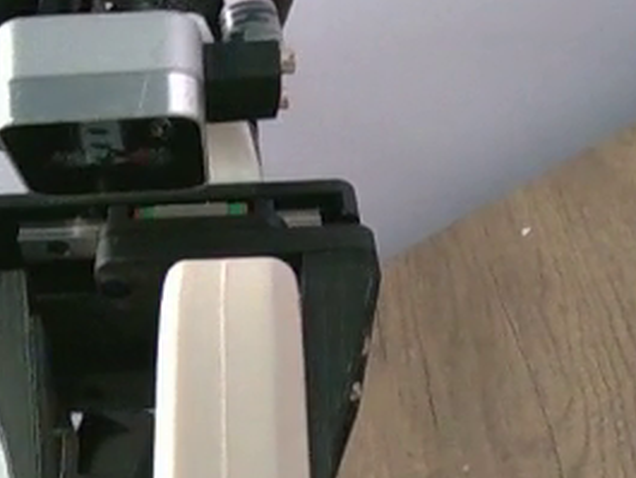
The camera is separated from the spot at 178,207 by 239 mm.
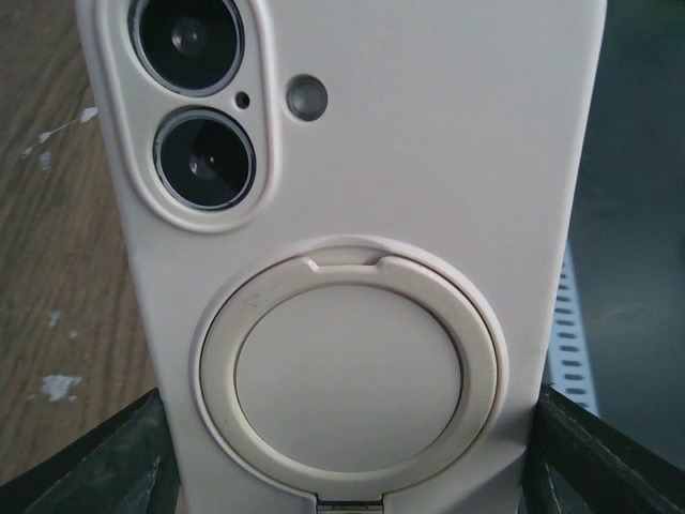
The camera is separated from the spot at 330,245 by 70 mm.
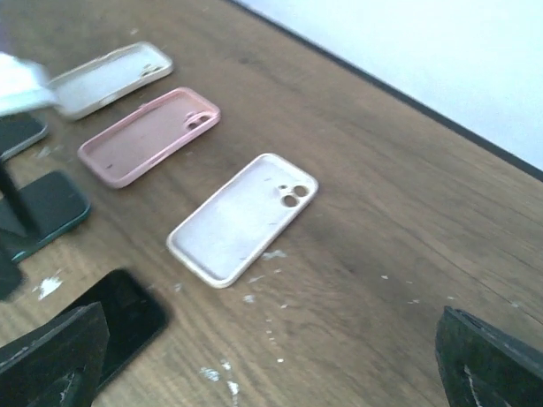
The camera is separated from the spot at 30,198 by 336 mm.
